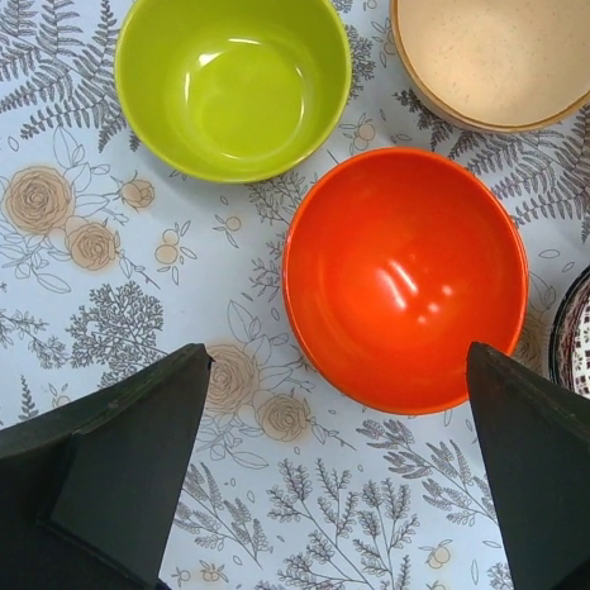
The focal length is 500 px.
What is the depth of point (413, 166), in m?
0.22
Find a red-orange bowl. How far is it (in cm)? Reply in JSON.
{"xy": [407, 270], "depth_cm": 24.7}
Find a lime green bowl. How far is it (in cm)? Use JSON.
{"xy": [234, 70], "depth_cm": 27.8}
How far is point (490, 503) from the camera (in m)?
0.28
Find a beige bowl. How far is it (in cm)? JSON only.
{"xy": [505, 57], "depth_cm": 28.1}
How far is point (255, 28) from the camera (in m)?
0.27
